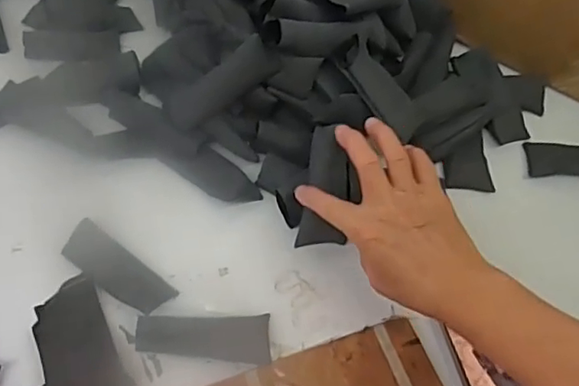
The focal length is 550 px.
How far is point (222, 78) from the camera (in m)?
0.493
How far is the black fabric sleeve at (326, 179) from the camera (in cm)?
47.8
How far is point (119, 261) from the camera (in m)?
0.465
